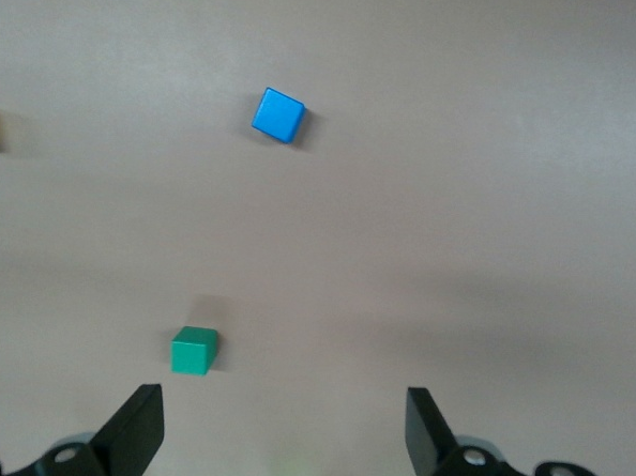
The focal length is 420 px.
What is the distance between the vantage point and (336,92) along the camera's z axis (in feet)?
1.754

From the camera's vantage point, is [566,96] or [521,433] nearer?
[566,96]

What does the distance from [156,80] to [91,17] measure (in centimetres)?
11.0

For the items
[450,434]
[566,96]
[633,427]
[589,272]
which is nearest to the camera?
[450,434]

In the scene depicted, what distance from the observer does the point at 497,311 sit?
0.586 metres

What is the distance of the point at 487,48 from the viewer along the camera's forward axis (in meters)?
0.517

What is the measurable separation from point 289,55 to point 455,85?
214 millimetres

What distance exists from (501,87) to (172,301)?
1.748 feet

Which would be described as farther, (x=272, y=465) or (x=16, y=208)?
(x=272, y=465)

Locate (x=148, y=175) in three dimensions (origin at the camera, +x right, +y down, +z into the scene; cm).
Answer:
(-23.2, -8.5, 56.6)

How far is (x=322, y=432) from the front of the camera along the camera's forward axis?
638 millimetres

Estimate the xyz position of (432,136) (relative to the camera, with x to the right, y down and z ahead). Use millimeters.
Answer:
(148, -132, 541)

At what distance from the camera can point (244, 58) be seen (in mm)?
530

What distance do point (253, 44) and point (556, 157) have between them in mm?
417

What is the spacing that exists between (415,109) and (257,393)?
18.42 inches

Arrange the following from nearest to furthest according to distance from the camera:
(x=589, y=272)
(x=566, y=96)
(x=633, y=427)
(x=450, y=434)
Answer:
(x=450, y=434) < (x=566, y=96) < (x=589, y=272) < (x=633, y=427)

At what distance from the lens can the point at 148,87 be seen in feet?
1.778

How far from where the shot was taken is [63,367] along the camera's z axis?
63.3 centimetres

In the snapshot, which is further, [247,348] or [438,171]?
[247,348]

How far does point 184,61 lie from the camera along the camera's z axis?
1.751ft

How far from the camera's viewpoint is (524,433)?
623mm

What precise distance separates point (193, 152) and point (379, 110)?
252 mm

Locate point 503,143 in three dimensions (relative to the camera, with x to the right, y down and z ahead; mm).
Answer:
(241, -122, 539)
